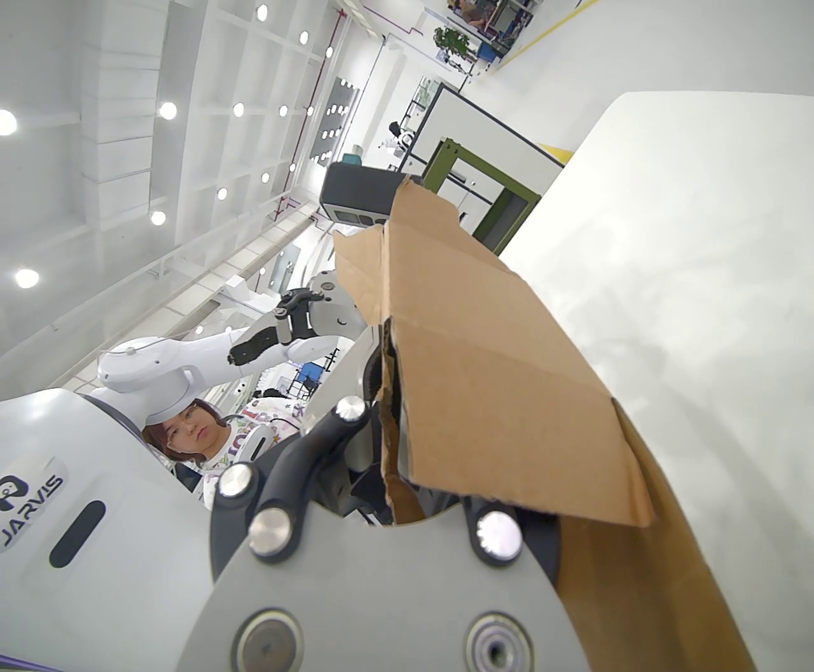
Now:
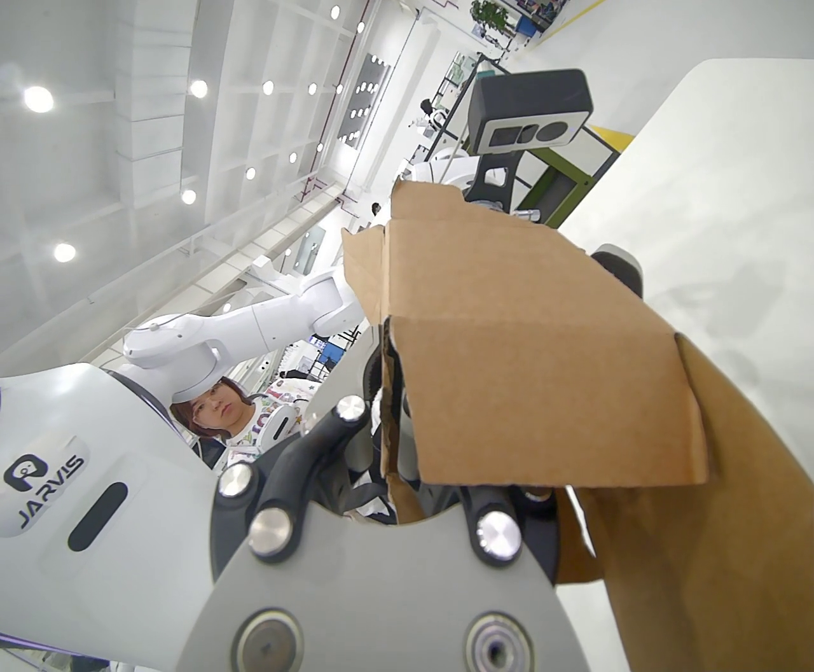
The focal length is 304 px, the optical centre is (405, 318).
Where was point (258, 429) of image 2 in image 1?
[234, 450]
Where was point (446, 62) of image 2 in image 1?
[413, 85]
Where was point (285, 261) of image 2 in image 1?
[259, 280]
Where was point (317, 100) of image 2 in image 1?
[288, 122]
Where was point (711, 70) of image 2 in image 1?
[630, 103]
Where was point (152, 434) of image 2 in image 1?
[129, 455]
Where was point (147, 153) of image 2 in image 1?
[114, 175]
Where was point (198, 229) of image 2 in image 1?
[168, 250]
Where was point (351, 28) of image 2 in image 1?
[320, 53]
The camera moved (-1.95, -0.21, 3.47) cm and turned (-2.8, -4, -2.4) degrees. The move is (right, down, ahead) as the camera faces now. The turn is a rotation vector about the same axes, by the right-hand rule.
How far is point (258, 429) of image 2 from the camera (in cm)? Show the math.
In image 1: (234, 450)
Lens distortion: small
Without the rotation = (234, 450) rotated by (2.8, 4, 2.4) degrees = (259, 422)
Parallax in y = 422 - 429 = -7 px, too small to triangulate
Depth ~ 89.4 cm
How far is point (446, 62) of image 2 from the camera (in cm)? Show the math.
In image 1: (413, 85)
Lens distortion: too large to triangulate
Depth ~ 431.4 cm
